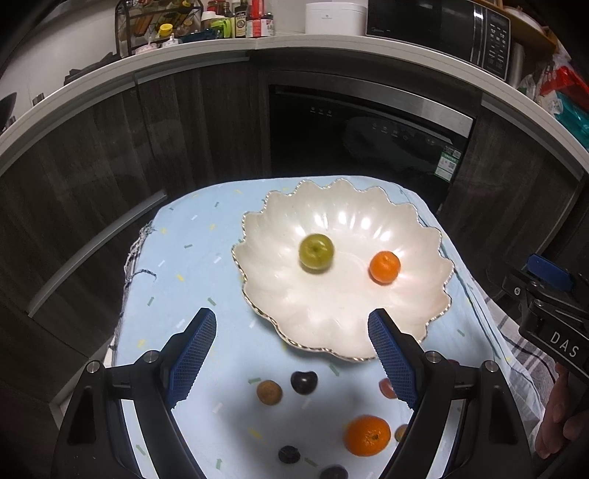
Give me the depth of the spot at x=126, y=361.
20.7 centimeters
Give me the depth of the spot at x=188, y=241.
35.2 centimeters
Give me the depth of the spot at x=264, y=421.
18.6 centimeters
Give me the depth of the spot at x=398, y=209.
32.8 centimeters
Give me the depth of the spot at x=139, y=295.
27.4 centimeters
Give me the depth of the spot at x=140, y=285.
28.6 centimeters
